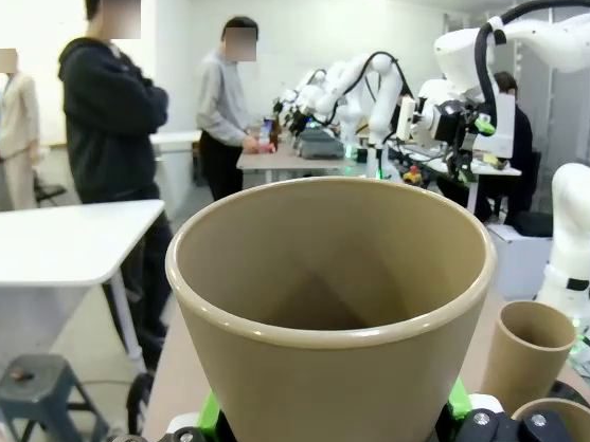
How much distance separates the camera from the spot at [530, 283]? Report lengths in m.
Somewhere near 2.02 metres.
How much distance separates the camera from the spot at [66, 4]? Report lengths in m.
Somewhere near 3.48 metres.
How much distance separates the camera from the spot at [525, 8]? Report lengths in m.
Somewhere near 0.59 metres.
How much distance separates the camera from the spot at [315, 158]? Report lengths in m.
Somewhere near 2.05 metres.
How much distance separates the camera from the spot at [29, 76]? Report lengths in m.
Somewhere near 2.29 metres.
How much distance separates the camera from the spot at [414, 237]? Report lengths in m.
Somewhere near 0.12 metres.
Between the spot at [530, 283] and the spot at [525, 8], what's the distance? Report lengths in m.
About 1.91 metres, straight-line.
